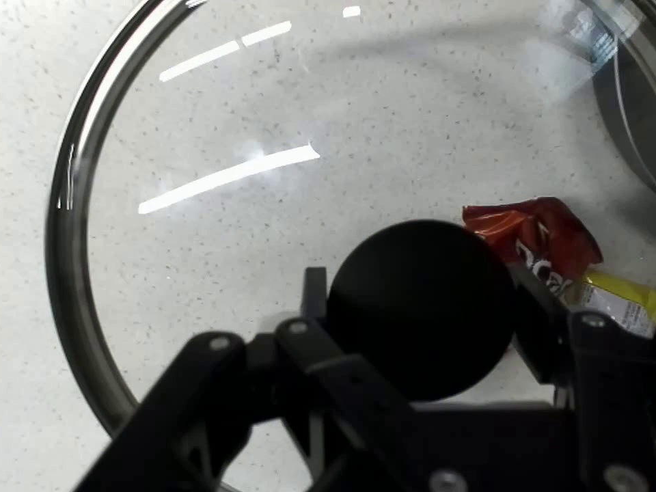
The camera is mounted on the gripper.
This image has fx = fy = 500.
Is the crumpled red bag at pixel (x=549, y=240) or is the spot at (x=352, y=237) the farther one from the camera?
Answer:
the spot at (x=352, y=237)
Is the spot at (x=337, y=365) at a shallower depth than the spot at (x=254, y=188)?
Answer:
yes
Order the spot at (x=47, y=355) and the spot at (x=160, y=61) by distance to the camera: which is closest?
Answer:
the spot at (x=160, y=61)
Work out how far the yellow bag at pixel (x=626, y=301) is from the camera's viewpoint. Give it in centimeters.
Answer:
33.8 cm
